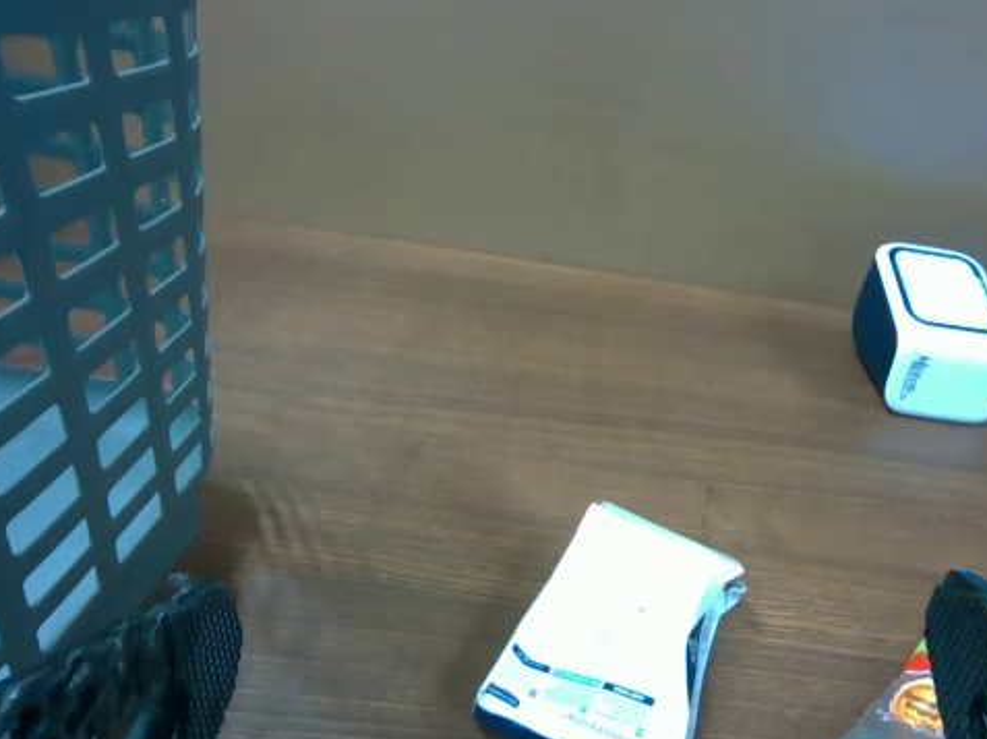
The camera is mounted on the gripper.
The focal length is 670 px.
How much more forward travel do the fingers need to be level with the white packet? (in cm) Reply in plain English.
The gripper's remaining advance to be level with the white packet is 10.5 cm.
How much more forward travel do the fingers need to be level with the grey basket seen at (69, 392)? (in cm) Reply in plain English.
The gripper's remaining advance to be level with the grey basket is 9.6 cm.
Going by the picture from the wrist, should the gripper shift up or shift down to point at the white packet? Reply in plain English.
In this camera frame, the fingers aim at the white packet once they move down.
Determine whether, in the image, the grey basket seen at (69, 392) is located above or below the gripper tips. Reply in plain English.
In the image, the grey basket seen at (69, 392) is above the gripper tips.
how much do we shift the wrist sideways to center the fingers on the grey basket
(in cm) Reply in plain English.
Relative to the jaws, the side-to-side position of the grey basket is 14.6 cm to the left.
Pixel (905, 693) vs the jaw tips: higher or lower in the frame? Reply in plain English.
Pixel (905, 693) is lower in the frame.
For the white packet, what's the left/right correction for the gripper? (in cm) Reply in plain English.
Relative to the jaws, the side-to-side position of the white packet is 0.4 cm to the right.
